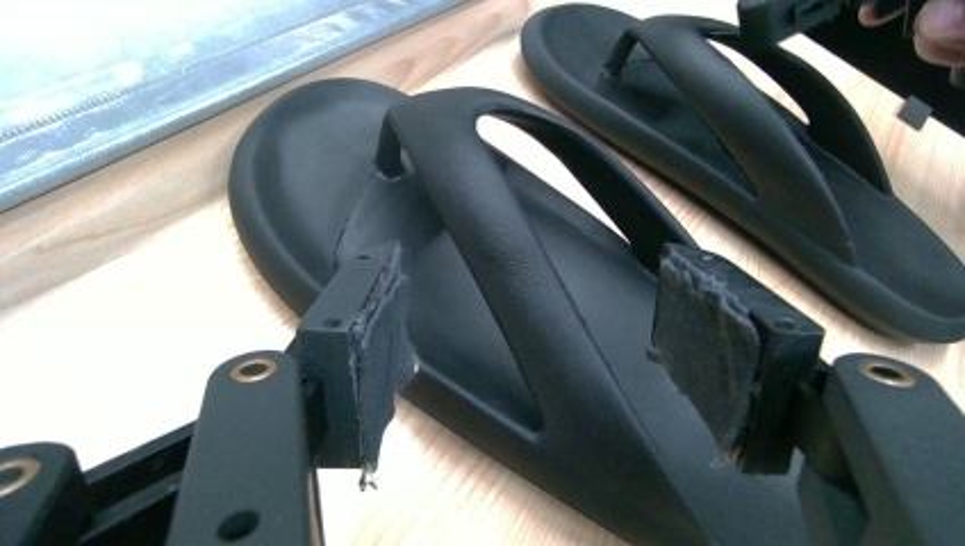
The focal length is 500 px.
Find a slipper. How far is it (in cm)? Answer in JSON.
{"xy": [367, 169], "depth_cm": 20.6}
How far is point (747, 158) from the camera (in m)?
0.25
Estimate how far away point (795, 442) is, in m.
0.07
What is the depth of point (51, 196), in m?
0.18
